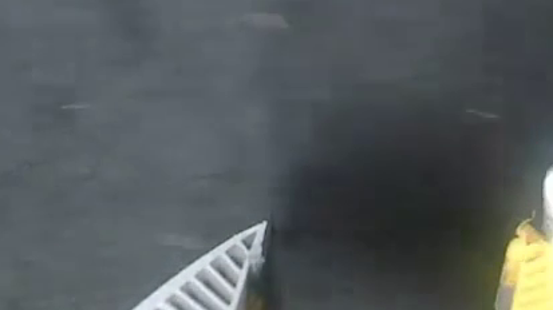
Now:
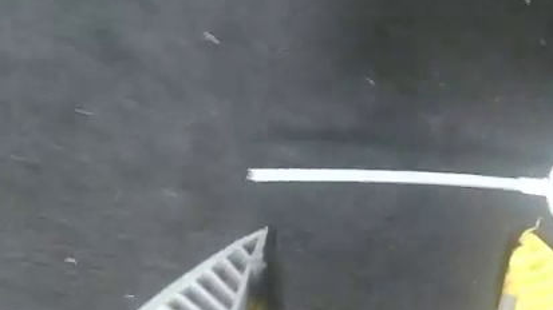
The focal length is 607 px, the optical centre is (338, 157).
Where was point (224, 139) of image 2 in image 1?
[255, 168]
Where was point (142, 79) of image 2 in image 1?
[161, 66]
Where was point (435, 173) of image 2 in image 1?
hidden
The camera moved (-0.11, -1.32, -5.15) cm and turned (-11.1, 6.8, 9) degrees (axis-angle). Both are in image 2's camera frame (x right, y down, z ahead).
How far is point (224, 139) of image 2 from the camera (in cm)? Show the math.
Same point in image 1: (255, 168)
Lens distortion: small
With the camera's turn undone = (255, 168) rotated by (11.1, -6.8, -9) degrees = (172, 68)
Disparity in y = 68 - 139 = -71 px
Pixels from centre = 68 - 157 = -89 px
Depth = (focal length * move down - pixels from centre * move ahead) / disparity = (607 * (-1.32) - (-89) * (-5.15)) / (-71) = (-801.24 - 458.35) / (-71) = -1259.59 / (-71) = 17.7 cm
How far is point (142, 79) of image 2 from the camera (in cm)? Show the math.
Same point in image 1: (161, 66)
Lens distortion: small
With the camera's turn undone = (161, 66) rotated by (11.1, -6.8, -9) degrees = (46, -28)
Disparity in y = -28 - 79 = -107 px
Pixels from centre = -28 - 157 = -185 px
Depth = (focal length * move down - pixels from centre * move ahead) / disparity = (607 * (-1.32) - (-185) * (-5.15)) / (-107) = (-801.24 - 952.75) / (-107) = -1753.99 / (-107) = 16.4 cm
